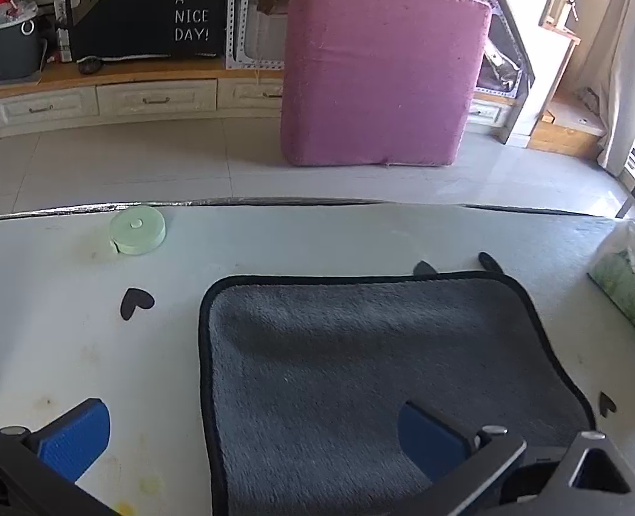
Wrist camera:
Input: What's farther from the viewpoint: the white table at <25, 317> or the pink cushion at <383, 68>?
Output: The pink cushion
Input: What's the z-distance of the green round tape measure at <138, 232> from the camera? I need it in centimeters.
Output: 37 centimeters
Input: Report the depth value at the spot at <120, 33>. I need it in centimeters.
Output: 150 centimeters
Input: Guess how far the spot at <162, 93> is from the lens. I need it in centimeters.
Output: 165 centimeters
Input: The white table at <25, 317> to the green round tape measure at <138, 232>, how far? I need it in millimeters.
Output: 123 millimeters
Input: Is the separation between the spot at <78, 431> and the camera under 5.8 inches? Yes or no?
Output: Yes
